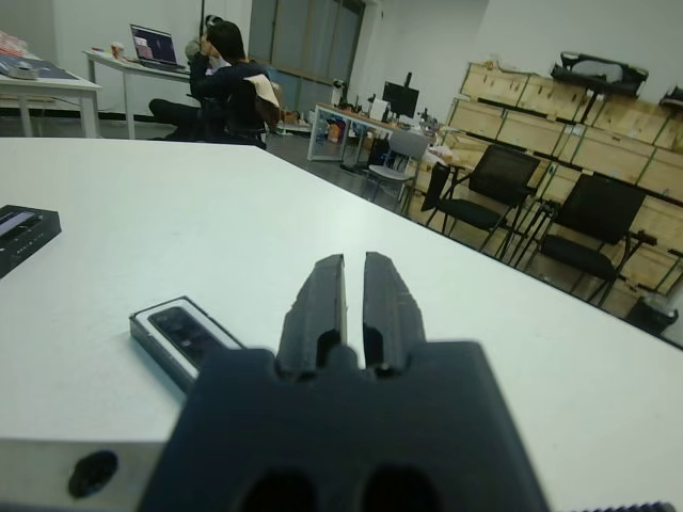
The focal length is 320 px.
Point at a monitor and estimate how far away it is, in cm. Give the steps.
Location: (153, 43)
Edge pixels: (133, 42), (173, 47)
Size in the image = sqrt((173 - 133)^2 + (47 - 42)^2) = 40 px
Actual size ≈ 29.2 cm
Depth = focal length * actual size / size in the image = 320 * 29.2 / 40 = 233.6 cm
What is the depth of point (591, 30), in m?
2.069
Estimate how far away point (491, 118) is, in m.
2.570
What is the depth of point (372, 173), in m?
2.496
